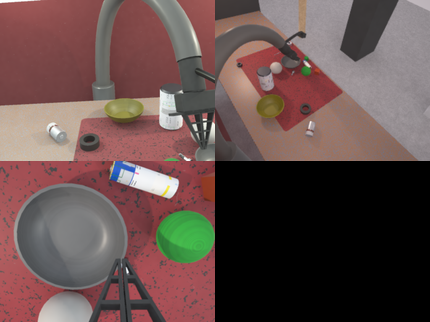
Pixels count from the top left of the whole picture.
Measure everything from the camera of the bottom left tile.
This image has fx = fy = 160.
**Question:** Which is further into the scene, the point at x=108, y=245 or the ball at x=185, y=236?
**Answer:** point at x=108, y=245

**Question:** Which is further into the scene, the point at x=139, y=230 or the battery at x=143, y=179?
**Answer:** point at x=139, y=230

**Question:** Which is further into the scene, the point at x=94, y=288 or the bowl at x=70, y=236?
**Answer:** point at x=94, y=288

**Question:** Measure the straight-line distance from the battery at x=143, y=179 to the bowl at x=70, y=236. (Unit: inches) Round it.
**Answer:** 4

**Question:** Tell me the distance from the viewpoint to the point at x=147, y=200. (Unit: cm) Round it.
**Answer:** 18

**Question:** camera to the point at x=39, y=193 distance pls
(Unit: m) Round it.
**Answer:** 0.15

